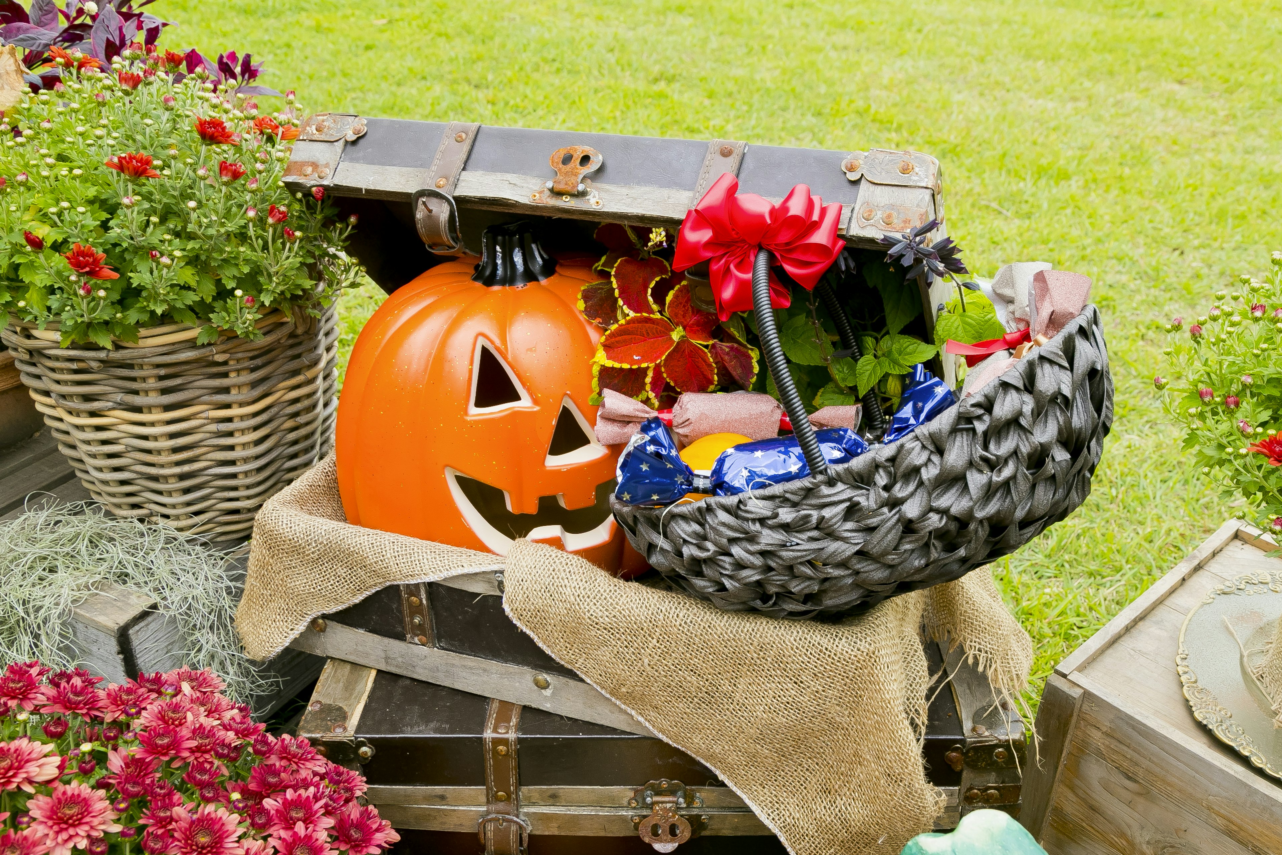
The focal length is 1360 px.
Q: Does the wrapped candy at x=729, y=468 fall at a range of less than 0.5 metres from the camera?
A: No
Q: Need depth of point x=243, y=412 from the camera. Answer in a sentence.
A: From the lens, point x=243, y=412 is about 1.33 metres away.
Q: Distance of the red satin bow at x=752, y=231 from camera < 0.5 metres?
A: No
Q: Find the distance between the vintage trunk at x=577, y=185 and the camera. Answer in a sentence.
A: In camera coordinates, the vintage trunk at x=577, y=185 has a depth of 1.12 metres.
